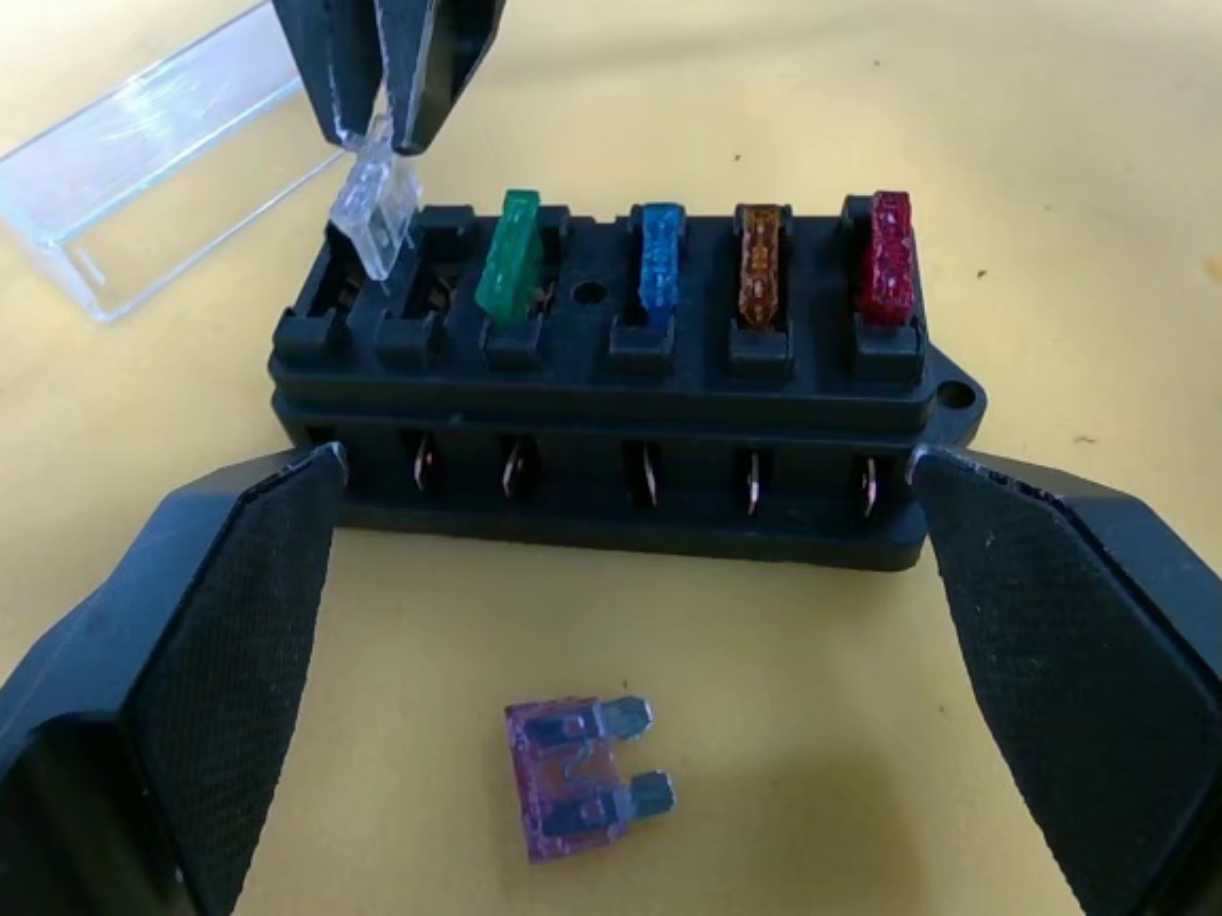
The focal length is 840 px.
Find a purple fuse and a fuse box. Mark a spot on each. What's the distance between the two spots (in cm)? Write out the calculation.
Purple fuse: pixel (585, 772), depth ≈ 10.3 cm
Fuse box: pixel (606, 409), depth ≈ 11.3 cm
Offset in the image plane ≈ 4.5 cm
Depth offset = 11.3 - 10.3 = 1.0 cm
Distance = sqrt(offset in the image plane^2 + depth offset^2) = sqrt(4.5^2 + 1.0^2) = 4.6 cm
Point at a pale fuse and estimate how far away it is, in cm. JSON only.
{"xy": [375, 215], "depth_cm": 10.5}
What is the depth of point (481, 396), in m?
0.115
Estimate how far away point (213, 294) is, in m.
0.173
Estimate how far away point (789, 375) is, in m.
0.107
